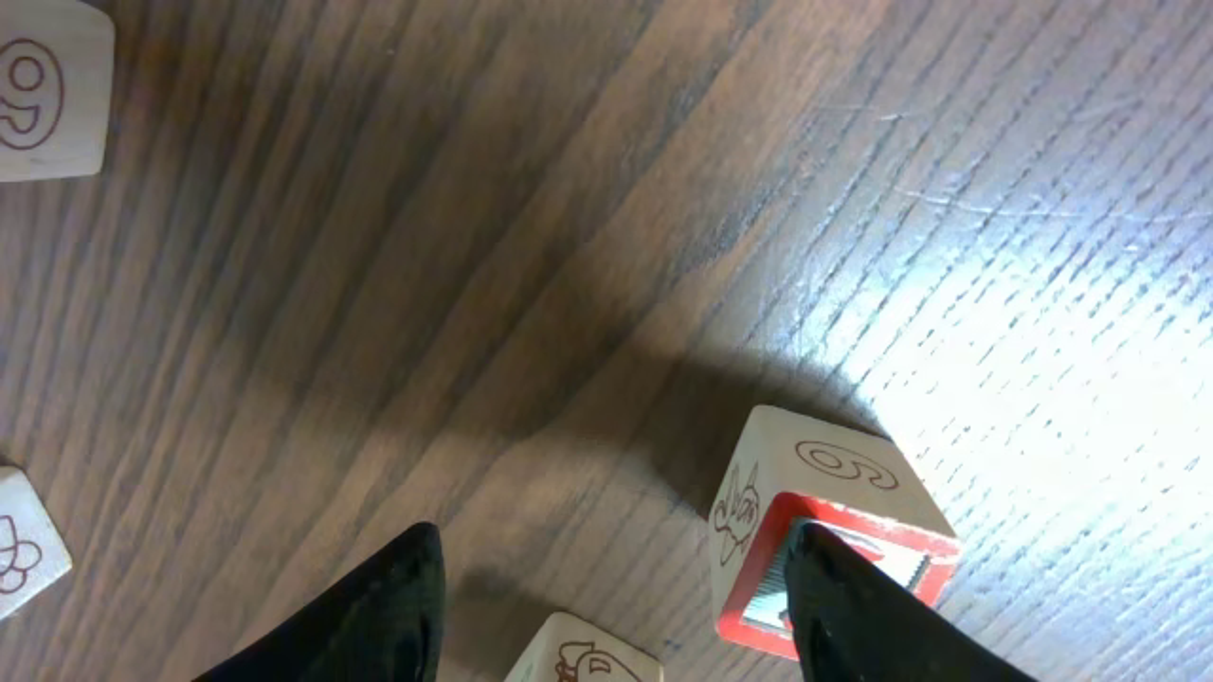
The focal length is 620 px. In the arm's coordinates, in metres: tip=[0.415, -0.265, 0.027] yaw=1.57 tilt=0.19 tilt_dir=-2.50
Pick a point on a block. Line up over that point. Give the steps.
Block: pixel (823, 474)
Where the gripper would land: (624, 457)
Error right in the picture ≈ 0.035 m
Error up in the picture ≈ 0.010 m (measured parallel to the ground, though from here the point appears below the landing spot)
Picture right, in the arm's axes = (cos(yaw), sin(yaw)) = (cos(1.57), sin(1.57)) = (0.001, 1.000)
Picture up, in the arm's axes = (-sin(yaw), cos(yaw)) = (-1.000, 0.001)
Move = error right × picture right + error up × picture up = 0.035 × (0.001, 1.000) + 0.010 × (-1.000, 0.001) = (-0.010, 0.035) m
Goal = tip + move = (0.415, -0.265) + (-0.010, 0.035) = (0.405, -0.230) m
Distance to move = √((-0.010)² + 0.035²) = 0.036 m
Lined up to begin with (within 0.02 m)? 0.036 ≥ 0.02, so no
